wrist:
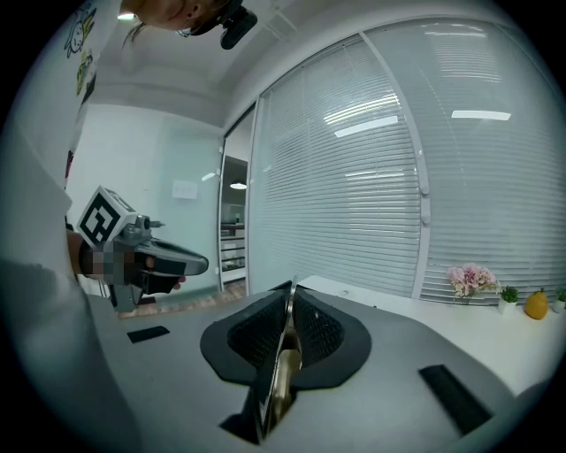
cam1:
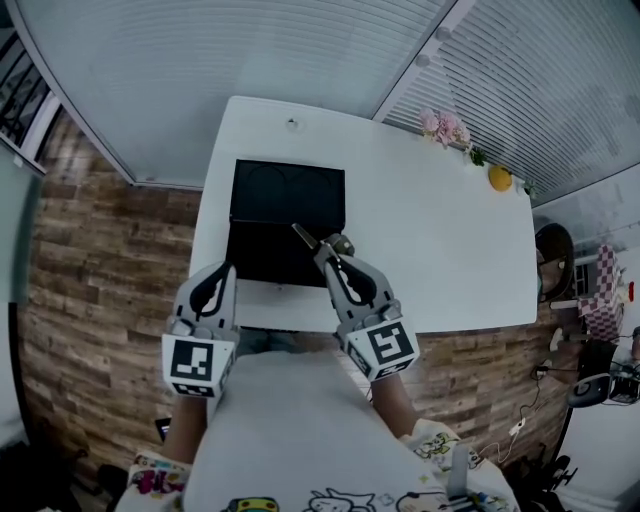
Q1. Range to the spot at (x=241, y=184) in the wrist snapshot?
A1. 234.9 cm.

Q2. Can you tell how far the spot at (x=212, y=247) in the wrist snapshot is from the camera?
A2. 173.3 cm.

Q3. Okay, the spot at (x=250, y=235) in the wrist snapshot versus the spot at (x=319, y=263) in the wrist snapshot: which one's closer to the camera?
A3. The spot at (x=319, y=263) in the wrist snapshot.

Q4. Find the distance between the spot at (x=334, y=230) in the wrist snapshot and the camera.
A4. 56.9 cm.

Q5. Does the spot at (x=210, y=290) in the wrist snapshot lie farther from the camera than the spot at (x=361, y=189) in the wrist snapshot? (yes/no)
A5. Yes.

